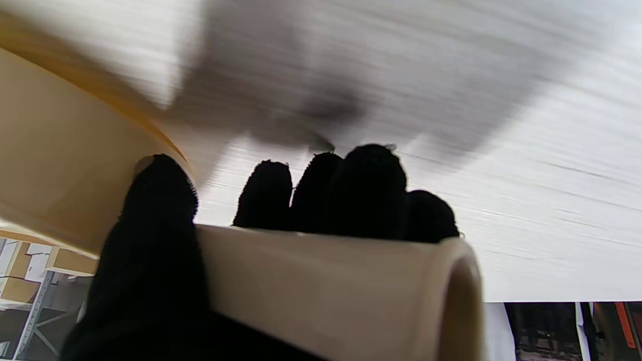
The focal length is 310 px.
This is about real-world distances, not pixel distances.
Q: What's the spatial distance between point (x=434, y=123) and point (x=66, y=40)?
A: 11.9 centimeters.
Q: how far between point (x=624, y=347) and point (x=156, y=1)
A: 147.1 centimeters.
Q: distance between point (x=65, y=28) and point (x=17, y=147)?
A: 3.7 centimeters.
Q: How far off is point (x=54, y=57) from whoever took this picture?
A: 9.5 centimeters.
